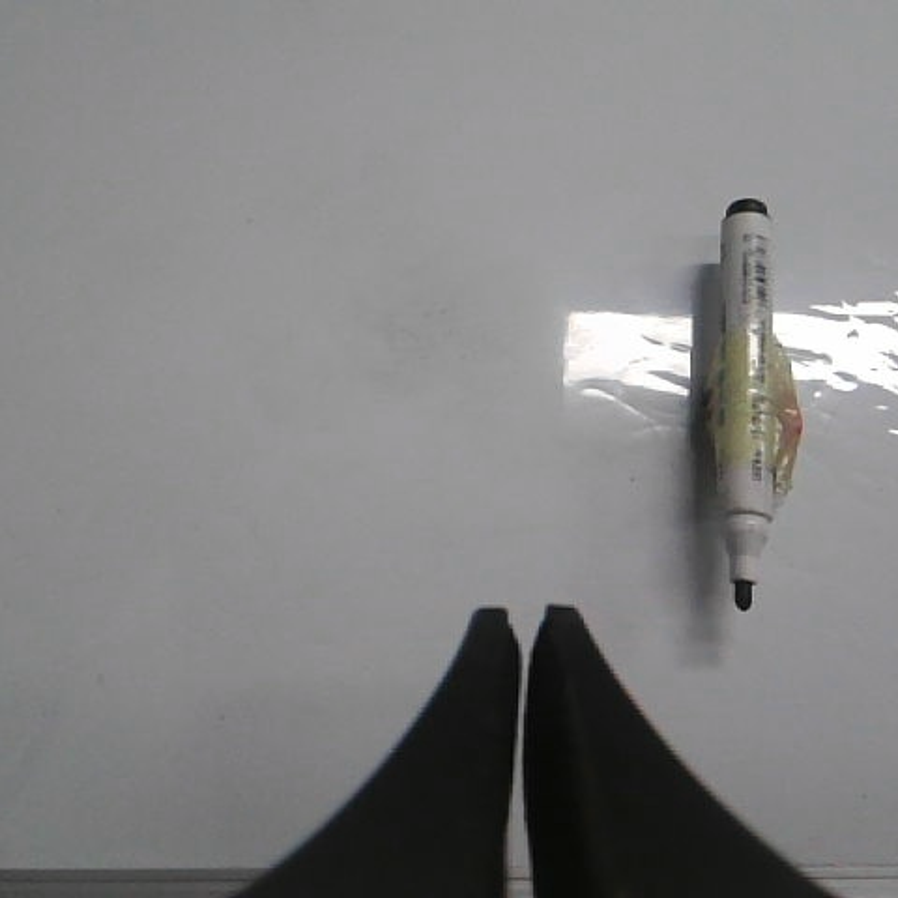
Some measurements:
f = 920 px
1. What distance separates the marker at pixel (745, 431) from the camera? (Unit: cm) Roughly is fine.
Roughly 26 centimeters.
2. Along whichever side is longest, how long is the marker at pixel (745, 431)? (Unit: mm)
Approximately 126 millimeters.
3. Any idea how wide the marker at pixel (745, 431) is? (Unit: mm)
16 millimeters wide.
